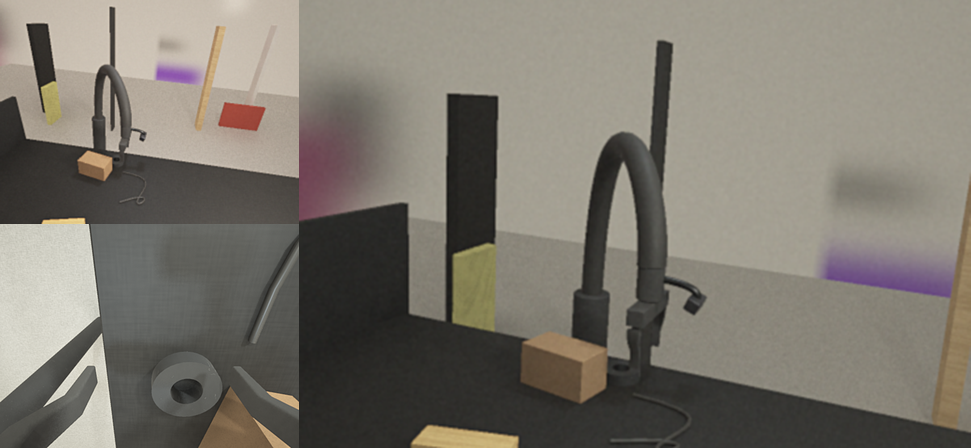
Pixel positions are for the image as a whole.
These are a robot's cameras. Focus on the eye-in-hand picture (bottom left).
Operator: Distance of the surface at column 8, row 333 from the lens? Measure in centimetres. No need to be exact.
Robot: Its depth is about 110 cm.
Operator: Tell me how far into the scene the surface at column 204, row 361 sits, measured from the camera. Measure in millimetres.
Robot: The camera is 144 mm from the surface at column 204, row 361.
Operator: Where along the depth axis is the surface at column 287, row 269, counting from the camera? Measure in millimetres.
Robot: Maybe 118 mm.
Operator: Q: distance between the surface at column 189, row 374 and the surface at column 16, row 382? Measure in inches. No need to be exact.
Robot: approx 65 in
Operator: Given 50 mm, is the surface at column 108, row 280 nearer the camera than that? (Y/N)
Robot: N
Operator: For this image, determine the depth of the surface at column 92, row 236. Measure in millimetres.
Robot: Depth: 117 mm.
